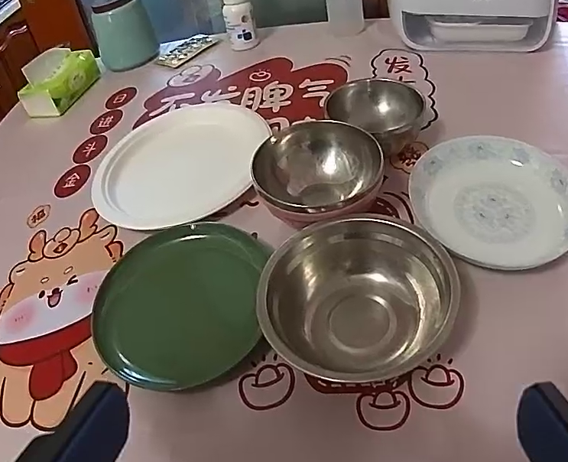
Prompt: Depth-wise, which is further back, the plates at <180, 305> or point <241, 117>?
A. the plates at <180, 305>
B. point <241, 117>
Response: B

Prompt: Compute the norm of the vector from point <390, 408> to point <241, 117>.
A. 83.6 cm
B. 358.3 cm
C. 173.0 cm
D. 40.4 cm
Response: D

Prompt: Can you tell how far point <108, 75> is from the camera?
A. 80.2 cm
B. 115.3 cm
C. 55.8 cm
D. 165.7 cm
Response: A

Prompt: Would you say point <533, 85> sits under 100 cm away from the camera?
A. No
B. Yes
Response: B

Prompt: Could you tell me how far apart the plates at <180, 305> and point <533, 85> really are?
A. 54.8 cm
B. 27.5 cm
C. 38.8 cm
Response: A

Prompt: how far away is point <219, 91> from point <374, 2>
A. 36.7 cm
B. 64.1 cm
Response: A

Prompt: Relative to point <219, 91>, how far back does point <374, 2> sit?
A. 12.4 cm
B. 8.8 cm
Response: A

